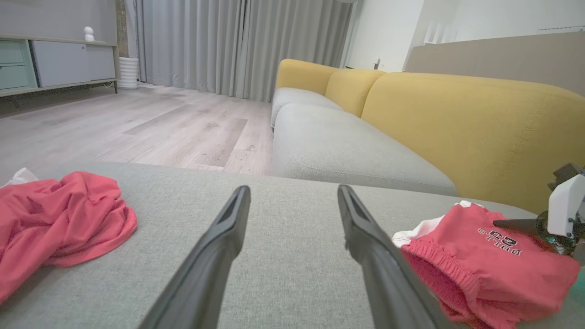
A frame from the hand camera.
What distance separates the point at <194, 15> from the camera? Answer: 307.1 cm
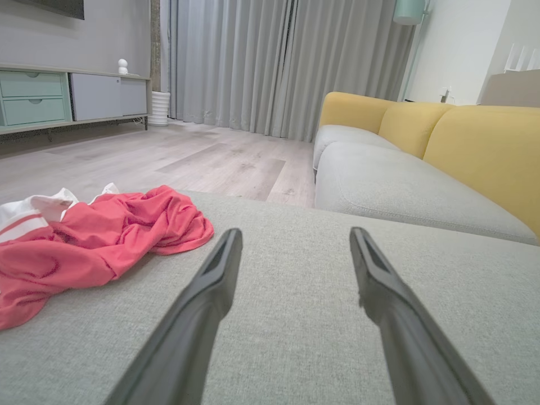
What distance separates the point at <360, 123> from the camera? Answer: 276.7 cm
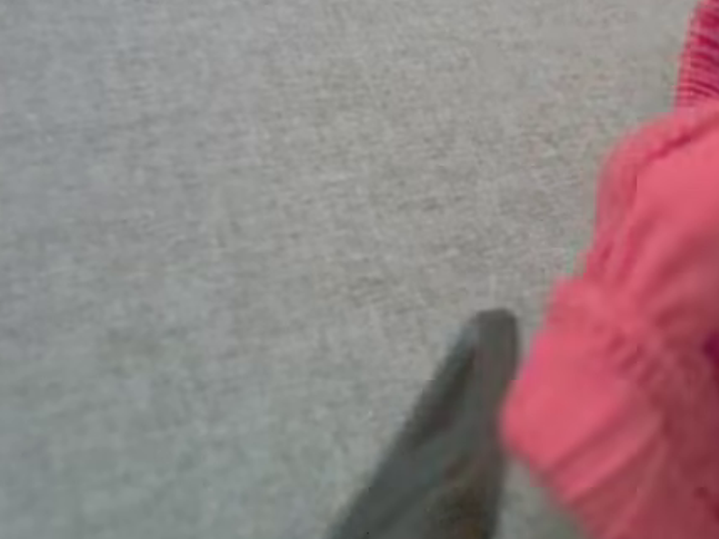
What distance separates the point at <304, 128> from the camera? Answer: 16.3 cm
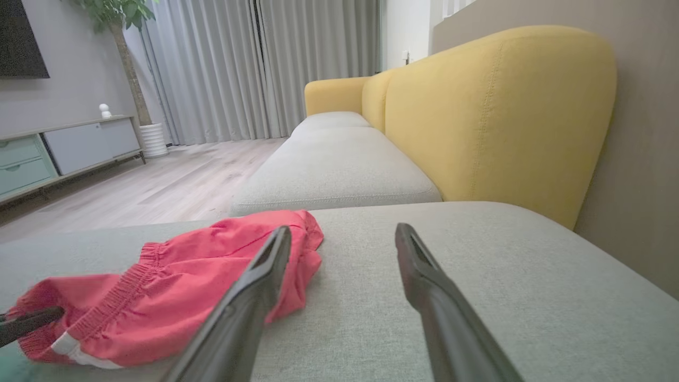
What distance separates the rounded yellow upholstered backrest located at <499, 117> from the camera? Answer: 52.6 cm
